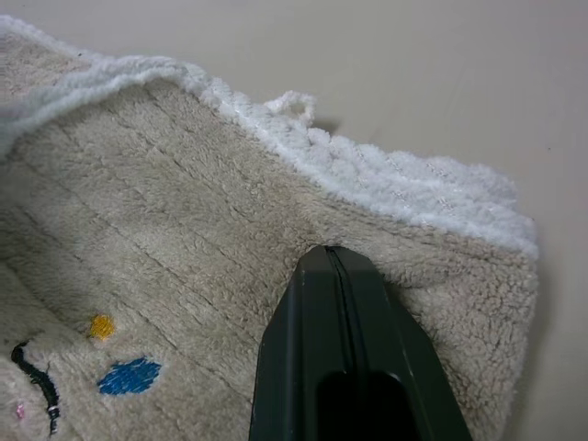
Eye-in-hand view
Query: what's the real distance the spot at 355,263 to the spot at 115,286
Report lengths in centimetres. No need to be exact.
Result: about 6 cm
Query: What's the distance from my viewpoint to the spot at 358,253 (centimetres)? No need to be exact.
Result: about 9 cm
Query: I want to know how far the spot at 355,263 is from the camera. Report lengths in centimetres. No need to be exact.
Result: about 8 cm
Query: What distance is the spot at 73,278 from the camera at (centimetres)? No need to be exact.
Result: about 9 cm
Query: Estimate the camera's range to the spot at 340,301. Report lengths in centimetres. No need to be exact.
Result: about 7 cm
